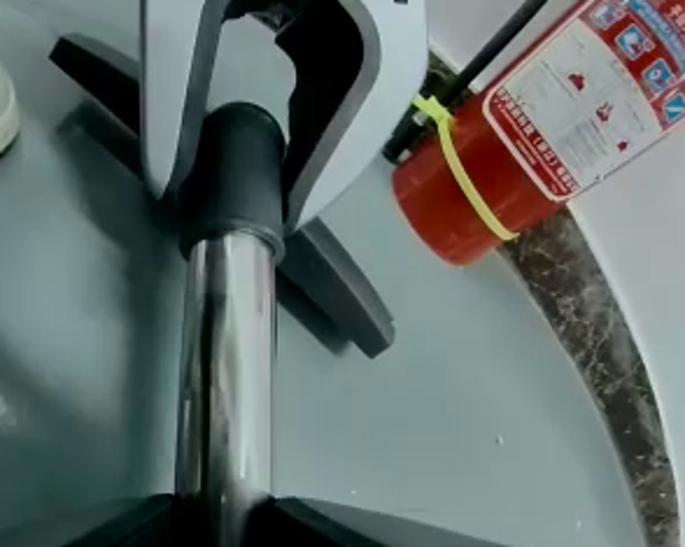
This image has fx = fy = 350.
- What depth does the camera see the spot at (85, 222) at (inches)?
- 6.1 inches
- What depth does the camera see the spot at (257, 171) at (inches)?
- 5.0 inches
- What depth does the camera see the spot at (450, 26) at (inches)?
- 14.2 inches
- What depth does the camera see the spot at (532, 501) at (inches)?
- 12.8 inches
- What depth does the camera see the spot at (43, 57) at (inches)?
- 7.1 inches
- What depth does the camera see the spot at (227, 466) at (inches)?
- 3.3 inches
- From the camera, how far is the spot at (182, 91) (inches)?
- 4.1 inches
